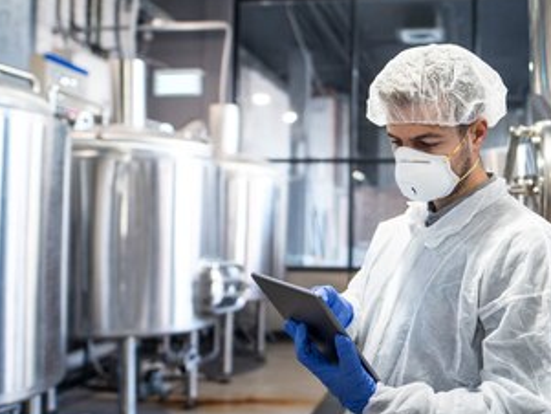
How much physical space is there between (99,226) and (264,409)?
1.52 meters

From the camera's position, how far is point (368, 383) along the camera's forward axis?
39.3 inches

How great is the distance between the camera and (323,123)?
855cm

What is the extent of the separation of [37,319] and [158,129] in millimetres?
1545

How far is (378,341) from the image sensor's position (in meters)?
1.19

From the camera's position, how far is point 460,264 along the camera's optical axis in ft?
3.60

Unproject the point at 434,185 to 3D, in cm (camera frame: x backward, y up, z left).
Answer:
(-113, 4, -27)

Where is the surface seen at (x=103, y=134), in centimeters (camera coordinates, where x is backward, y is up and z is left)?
(-325, 33, 77)

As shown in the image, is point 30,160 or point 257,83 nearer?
point 30,160

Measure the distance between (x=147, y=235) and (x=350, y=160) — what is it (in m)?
3.07

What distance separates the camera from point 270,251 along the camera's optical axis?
5285mm

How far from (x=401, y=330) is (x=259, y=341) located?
4.24m

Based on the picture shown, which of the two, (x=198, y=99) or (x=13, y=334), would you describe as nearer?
(x=13, y=334)

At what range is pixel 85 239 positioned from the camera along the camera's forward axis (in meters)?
3.22

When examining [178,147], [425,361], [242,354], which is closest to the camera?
[425,361]

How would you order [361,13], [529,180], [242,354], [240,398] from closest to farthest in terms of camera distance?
1. [529,180]
2. [240,398]
3. [242,354]
4. [361,13]

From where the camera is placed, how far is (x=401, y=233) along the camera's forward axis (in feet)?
4.35

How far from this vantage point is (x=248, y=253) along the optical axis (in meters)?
4.96

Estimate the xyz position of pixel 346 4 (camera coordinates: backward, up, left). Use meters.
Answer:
(-6.94, 2.08, -0.74)

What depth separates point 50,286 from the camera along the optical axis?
233cm

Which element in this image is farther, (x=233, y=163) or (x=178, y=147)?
(x=233, y=163)

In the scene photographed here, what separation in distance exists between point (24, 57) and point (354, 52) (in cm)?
330

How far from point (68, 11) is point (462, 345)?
453 cm
